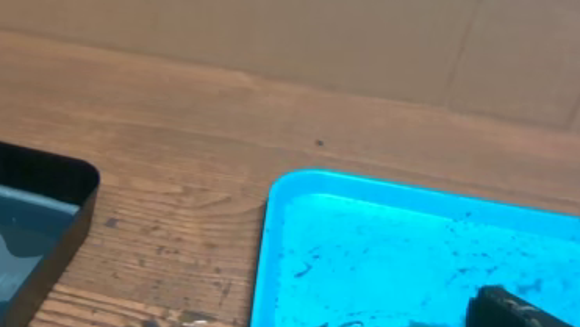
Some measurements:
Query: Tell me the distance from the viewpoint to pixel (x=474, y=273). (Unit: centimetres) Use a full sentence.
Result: Along the camera's viewing axis, pixel (x=474, y=273) is 37.9cm out.
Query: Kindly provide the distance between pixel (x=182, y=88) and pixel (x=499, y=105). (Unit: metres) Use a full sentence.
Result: The straight-line distance between pixel (x=182, y=88) and pixel (x=499, y=105) is 0.365m.
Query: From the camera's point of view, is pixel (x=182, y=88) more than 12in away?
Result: Yes.
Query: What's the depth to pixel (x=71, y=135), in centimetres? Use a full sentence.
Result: Along the camera's viewing axis, pixel (x=71, y=135) is 43.0cm out.
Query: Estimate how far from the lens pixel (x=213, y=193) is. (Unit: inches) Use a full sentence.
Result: Pixel (x=213, y=193) appears at a camera distance of 15.9in.
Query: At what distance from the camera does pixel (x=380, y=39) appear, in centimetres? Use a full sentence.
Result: The distance from the camera to pixel (x=380, y=39) is 58.6cm.
